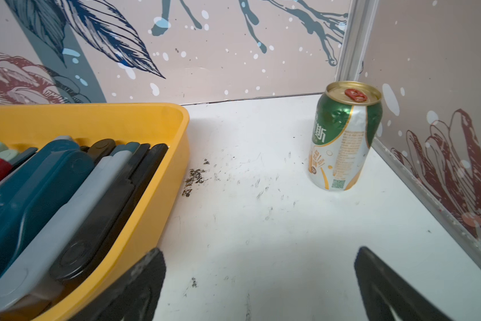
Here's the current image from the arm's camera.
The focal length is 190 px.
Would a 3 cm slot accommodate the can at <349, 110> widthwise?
Nope
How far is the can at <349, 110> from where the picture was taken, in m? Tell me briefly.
The estimated depth of the can at <349, 110> from the camera is 0.18 m.
